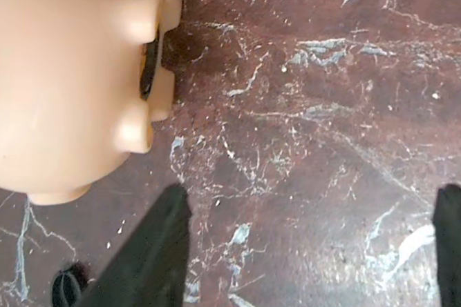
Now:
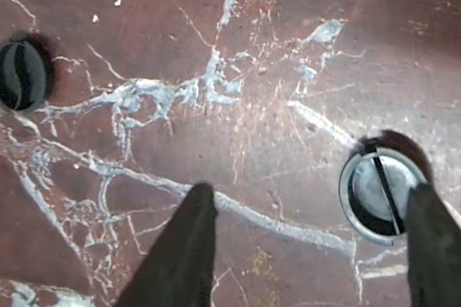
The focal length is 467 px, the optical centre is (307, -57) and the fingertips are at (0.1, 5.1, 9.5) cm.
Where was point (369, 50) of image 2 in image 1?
[268, 245]
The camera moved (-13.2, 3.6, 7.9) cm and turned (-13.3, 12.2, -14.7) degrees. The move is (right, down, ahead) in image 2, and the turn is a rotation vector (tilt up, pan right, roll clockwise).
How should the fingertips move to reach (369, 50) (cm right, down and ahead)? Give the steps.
Same point in image 1: (268, 245)
Lens distortion: small
With the camera's turn undone = (268, 245) rotated by (13.3, -12.2, 14.7) degrees = (116, 91)
Parallax in x = 116 − 369 = -253 px
Pixels from centre = 116 − 307 = -191 px
Depth = (focal length × move right − pixels from centre × move ahead) ÷ parallax = (467 × (-13.2) − (-191) × 7.9) ÷ (-253) = (-6164.4 − (-1508.9)) ÷ (-253) = -4655.5 ÷ (-253) = 18.4 cm
Right of the camera ≈ 2.4 cm
Down from the camera ≈ 3.9 cm
Offset = (right, down, depth) − fingertips = (2.4, 3.9, 18.4) − (0.1, 5.1, 9.5) = (2.3, -1.2, 8.9) cm
Between the fingers? no
